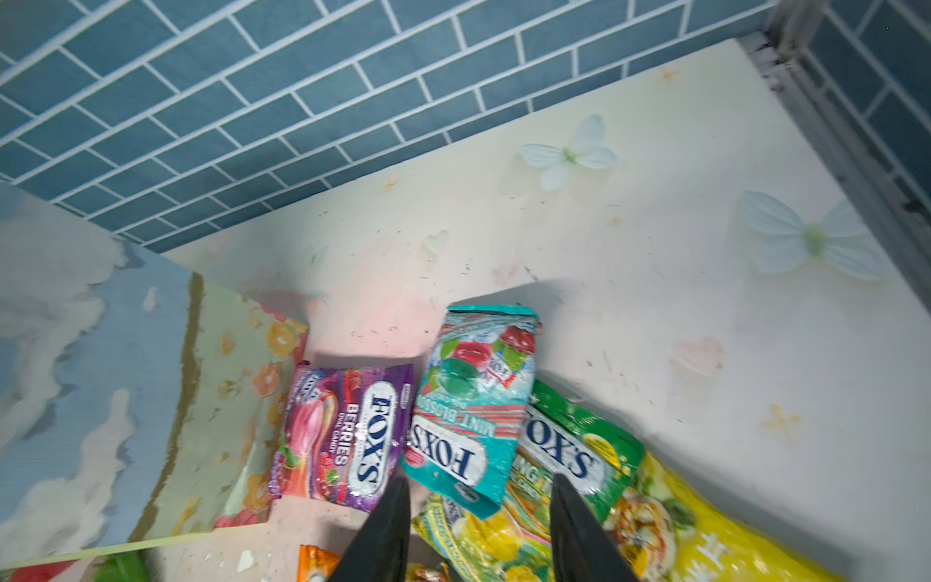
How far to the side of the end effector does the purple packet lie, in centimeters?
Answer:
Left by 12.6 cm
Tool tip moves 30 cm along its heading. Still short of the purple packet afterwards?
Answer:
No
